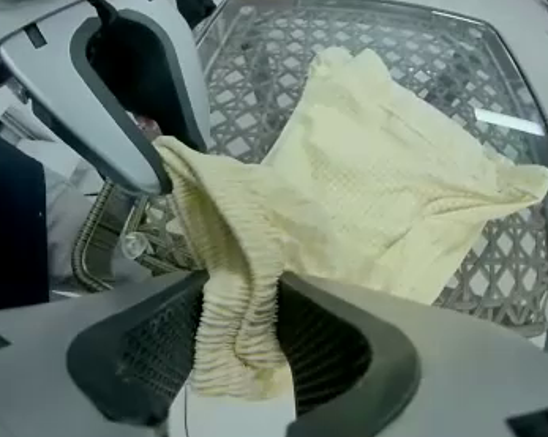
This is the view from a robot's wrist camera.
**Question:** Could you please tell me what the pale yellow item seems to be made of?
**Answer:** It seems to be made of a soft, textured fabric.

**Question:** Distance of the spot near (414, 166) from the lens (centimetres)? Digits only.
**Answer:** 23.0

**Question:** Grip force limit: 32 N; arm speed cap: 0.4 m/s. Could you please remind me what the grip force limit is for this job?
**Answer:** The grip force limit is 32 N.

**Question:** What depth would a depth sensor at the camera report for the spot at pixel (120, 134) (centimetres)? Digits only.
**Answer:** 8.6

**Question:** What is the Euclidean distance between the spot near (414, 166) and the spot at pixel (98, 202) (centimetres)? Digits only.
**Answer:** 36.8

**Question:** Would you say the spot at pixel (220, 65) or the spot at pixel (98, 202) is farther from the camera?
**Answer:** spot at pixel (220, 65)

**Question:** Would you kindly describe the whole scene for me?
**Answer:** A gripper with dark, ridged pads is holding part of a crumpled, pale yellow cloth. Another grey and black gripper is at the upper left, next to the cloth's edge. The rest of the cloth is spread over a glass-topped table with a woven lattice pattern.

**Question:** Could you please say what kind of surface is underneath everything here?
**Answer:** It is a clear glass tabletop with a grey woven lattice visible beneath it.

